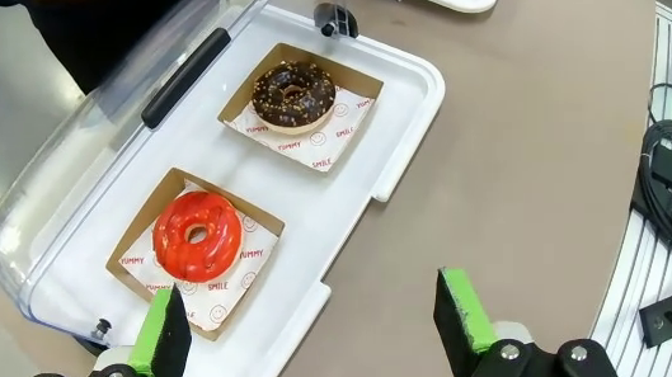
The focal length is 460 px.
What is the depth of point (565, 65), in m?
0.52
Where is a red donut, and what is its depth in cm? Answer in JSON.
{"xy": [191, 262], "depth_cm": 41.3}
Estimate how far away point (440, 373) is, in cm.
37.2
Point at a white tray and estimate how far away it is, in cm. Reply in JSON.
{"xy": [230, 373], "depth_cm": 38.8}
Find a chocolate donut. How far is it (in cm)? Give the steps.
Pixel: (295, 94)
Opposite edges: (252, 97), (334, 97)
Size in pixels = 334 - 252 = 82 px
Physical size ~ 9.0 cm
Depth = focal length * physical size / size in pixels = 460 * 9.0 / 82 = 50.5 cm
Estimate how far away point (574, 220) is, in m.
0.42
